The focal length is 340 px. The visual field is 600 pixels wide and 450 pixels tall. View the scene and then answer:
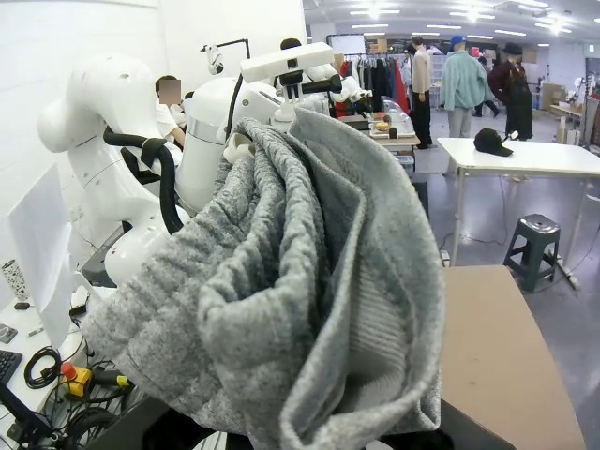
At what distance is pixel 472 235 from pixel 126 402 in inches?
107.86

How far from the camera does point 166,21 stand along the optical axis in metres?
3.675

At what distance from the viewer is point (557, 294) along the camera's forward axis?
1798 millimetres

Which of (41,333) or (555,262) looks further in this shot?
(555,262)

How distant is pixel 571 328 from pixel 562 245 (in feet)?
3.493

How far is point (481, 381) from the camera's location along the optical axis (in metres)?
0.515

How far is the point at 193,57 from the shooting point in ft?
12.695

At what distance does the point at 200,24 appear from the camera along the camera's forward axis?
12.001ft

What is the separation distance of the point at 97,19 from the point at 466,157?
3.693 metres

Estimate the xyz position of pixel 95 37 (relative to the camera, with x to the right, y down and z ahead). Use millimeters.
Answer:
(-2153, -2055, 2637)

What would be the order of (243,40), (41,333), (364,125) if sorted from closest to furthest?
(41,333)
(243,40)
(364,125)

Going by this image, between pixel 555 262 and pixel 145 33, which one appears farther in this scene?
pixel 145 33

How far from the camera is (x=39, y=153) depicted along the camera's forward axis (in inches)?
87.36

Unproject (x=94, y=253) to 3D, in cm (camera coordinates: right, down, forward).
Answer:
(-195.1, 17.5, 277.8)

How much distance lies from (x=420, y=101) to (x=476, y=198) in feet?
6.847

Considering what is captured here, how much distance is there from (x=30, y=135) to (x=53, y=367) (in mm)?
2418

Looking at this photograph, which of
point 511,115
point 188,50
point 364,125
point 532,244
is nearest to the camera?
point 532,244

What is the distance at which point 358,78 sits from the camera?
12.242 feet

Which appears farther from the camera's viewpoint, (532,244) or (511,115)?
(511,115)

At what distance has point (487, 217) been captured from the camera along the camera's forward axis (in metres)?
2.877

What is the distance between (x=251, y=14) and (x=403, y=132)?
2.791m

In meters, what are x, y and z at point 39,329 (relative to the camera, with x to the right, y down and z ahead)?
(-0.884, 0.319, 0.870)

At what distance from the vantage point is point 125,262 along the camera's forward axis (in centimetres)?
61.3
